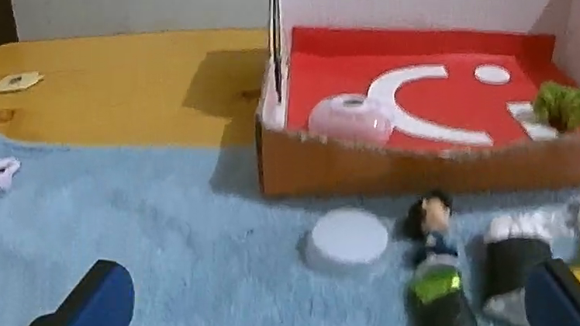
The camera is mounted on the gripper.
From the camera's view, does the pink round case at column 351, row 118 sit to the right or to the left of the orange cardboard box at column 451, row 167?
Left
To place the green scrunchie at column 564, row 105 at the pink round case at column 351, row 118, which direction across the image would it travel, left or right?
Left
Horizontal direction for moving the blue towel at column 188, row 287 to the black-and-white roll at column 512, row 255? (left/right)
Right
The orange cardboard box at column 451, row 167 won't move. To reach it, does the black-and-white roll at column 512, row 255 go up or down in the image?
Up
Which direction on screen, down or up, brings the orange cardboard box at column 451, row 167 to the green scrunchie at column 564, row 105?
Up
